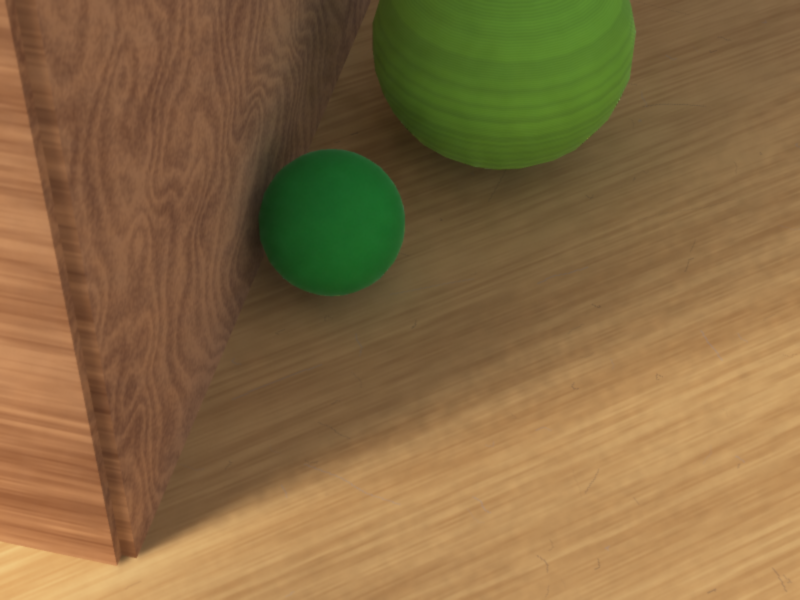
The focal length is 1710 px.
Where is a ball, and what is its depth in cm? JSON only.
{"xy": [331, 222], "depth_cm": 47.6}
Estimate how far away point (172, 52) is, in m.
0.397
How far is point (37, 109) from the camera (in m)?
0.333
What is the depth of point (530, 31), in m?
0.491
